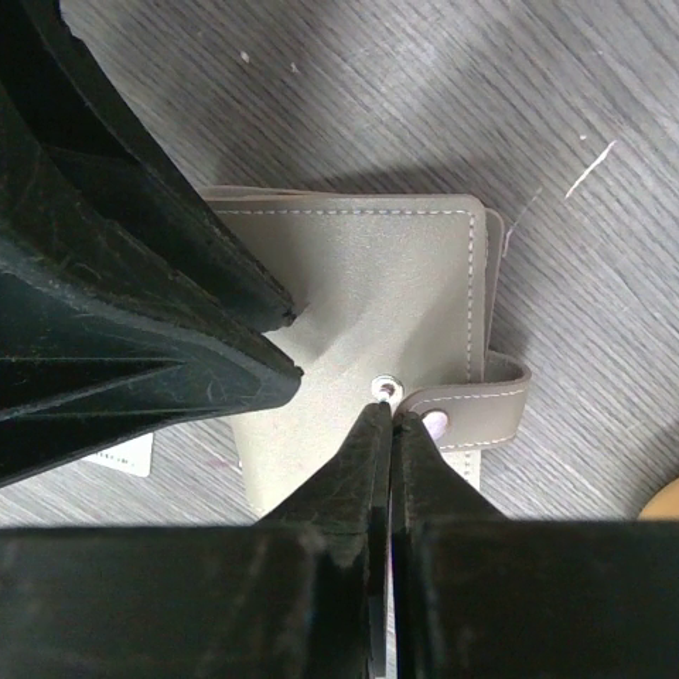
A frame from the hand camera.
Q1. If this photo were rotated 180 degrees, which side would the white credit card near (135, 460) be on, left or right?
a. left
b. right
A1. b

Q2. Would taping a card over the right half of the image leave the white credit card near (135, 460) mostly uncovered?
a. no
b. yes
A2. b

